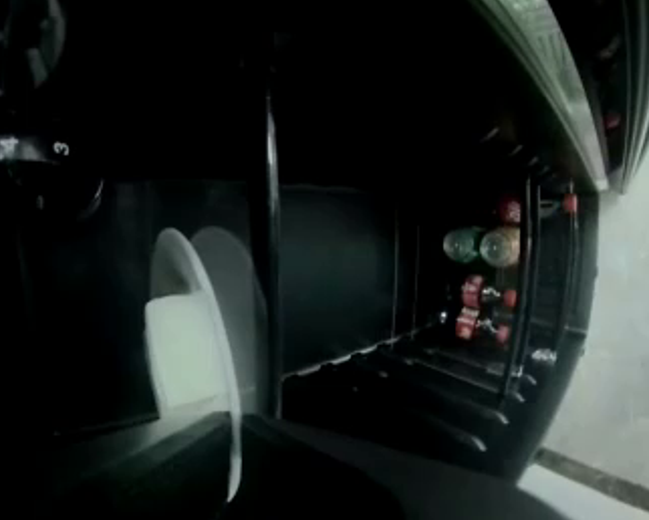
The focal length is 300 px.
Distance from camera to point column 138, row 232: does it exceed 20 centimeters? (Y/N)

Y.

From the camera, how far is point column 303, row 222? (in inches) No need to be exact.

17 inches.

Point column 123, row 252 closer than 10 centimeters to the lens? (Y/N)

N.

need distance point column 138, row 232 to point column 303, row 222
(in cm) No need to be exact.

22 centimeters.

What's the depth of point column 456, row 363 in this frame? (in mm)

509 millimeters.

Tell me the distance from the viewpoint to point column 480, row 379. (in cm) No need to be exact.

46 centimeters.

